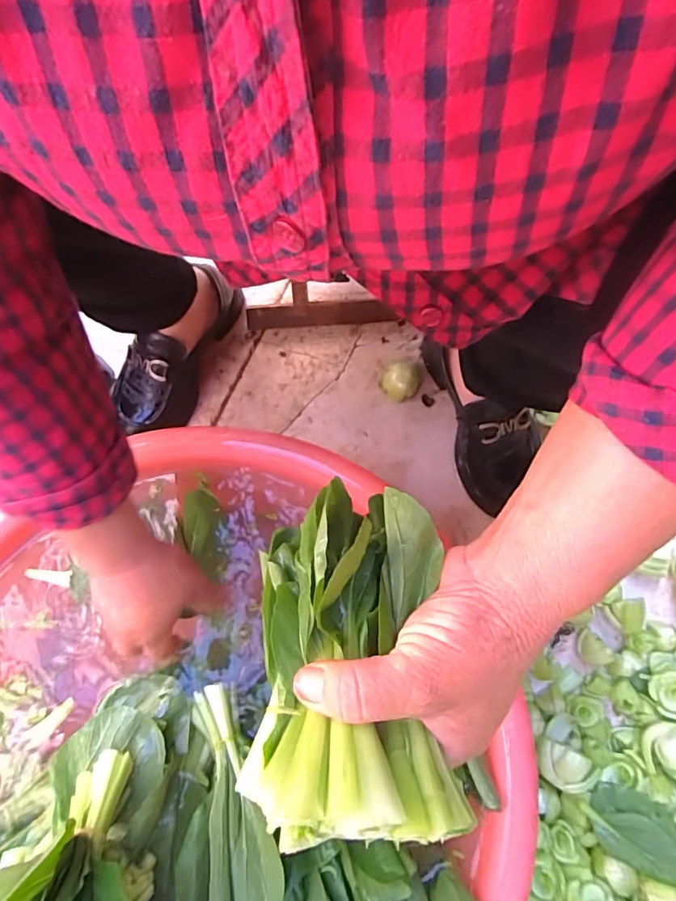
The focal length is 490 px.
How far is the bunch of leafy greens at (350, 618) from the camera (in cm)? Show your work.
Edges: (333, 479), (374, 839)
Actual size ≈ 17.5 cm
Apparent size = √((374 − 333)² + (839 − 479)²) = 362 px
Distance from the camera = focal length × actual size / apparent size = 490 × 17.5 / 362 = 23.7 cm
